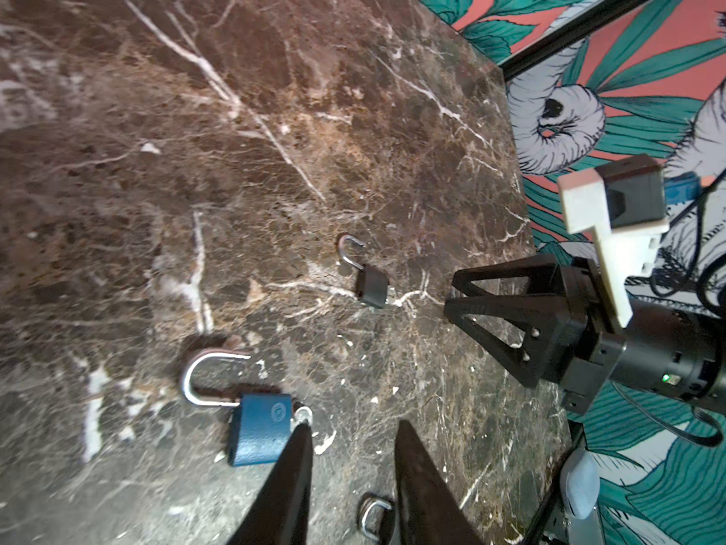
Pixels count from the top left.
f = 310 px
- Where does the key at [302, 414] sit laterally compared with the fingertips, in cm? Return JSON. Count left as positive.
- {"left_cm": 3.1}
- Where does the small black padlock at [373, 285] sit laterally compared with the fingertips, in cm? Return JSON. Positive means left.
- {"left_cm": -2.4}
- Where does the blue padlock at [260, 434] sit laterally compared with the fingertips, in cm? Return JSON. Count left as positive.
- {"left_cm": 5.2}
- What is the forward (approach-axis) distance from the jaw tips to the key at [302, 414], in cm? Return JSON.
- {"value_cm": 8.5}
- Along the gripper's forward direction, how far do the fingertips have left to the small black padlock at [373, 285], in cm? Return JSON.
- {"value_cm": 17.3}
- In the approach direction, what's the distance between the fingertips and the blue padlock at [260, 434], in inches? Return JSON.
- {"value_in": 2.4}
